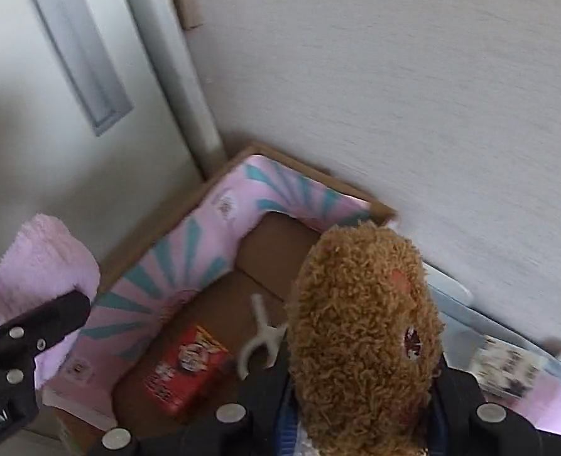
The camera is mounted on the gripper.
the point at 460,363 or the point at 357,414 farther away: point at 460,363
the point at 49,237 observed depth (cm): 18.9
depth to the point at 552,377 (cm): 22.8
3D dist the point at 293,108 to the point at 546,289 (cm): 24.2
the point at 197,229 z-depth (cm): 36.0
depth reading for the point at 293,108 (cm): 30.8
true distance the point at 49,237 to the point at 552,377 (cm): 35.8
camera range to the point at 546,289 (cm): 22.2
